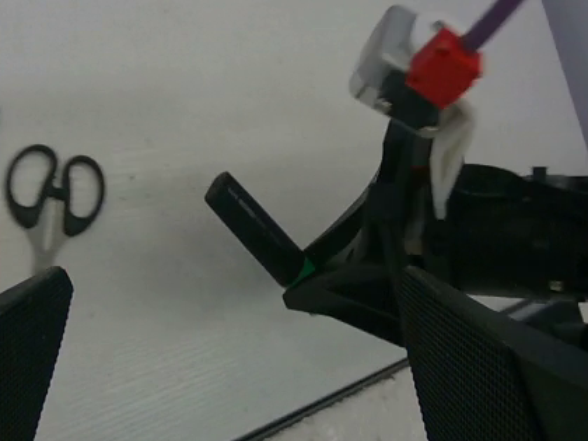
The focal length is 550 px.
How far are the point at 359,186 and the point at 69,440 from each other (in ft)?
0.97

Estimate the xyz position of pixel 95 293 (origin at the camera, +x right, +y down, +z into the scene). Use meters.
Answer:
(-0.122, 0.045, 0.329)

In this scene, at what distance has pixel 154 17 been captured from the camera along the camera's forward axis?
388 millimetres

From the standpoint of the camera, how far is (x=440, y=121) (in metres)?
0.21

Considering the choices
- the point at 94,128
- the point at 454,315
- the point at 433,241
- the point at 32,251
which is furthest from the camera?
the point at 94,128

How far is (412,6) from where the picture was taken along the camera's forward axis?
0.57 metres

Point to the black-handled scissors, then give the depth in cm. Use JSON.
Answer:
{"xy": [55, 189], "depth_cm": 32.1}

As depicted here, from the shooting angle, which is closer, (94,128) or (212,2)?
(94,128)

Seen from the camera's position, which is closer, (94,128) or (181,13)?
(94,128)

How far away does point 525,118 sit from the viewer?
2.147 ft

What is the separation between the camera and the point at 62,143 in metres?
0.33

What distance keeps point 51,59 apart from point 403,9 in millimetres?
234

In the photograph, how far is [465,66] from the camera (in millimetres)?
185

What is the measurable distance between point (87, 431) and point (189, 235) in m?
0.14

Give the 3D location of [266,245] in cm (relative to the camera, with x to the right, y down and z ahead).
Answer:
(-1.6, 1.4, 31.2)

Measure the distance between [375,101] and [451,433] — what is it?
5.08 inches

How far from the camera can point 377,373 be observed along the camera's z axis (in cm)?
45.1

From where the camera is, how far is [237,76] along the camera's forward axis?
0.42 meters
